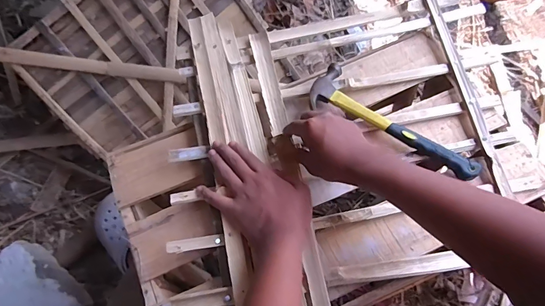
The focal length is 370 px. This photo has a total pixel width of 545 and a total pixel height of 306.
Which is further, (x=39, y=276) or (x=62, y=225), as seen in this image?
(x=62, y=225)

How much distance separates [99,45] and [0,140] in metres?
0.42

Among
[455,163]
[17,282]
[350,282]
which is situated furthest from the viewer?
[17,282]

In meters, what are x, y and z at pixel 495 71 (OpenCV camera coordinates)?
(0.609, -0.222, 0.996)

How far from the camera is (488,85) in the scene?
100.4 cm

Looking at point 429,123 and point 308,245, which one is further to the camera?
point 429,123

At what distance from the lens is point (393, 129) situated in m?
0.55

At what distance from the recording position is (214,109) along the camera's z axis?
0.59 meters

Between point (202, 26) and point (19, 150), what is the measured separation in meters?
0.66

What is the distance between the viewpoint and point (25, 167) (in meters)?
0.99

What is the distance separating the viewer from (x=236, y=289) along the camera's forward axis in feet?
1.50

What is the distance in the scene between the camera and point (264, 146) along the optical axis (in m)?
0.56

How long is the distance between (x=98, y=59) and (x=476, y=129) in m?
0.79

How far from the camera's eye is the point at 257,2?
118.1 cm

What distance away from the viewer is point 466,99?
567 mm

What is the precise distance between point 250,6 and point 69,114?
0.49 metres

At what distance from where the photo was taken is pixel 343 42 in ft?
2.13

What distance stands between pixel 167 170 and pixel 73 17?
1.710 feet

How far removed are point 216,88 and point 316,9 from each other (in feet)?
2.33

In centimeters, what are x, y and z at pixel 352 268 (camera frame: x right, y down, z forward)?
(10.7, 15.6, 48.3)

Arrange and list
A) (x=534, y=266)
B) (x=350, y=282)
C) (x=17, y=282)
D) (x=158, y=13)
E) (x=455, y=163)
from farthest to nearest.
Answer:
(x=158, y=13)
(x=17, y=282)
(x=455, y=163)
(x=350, y=282)
(x=534, y=266)

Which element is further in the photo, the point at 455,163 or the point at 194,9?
the point at 194,9

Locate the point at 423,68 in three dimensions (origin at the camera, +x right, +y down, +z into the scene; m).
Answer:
(0.249, -0.139, 0.608)
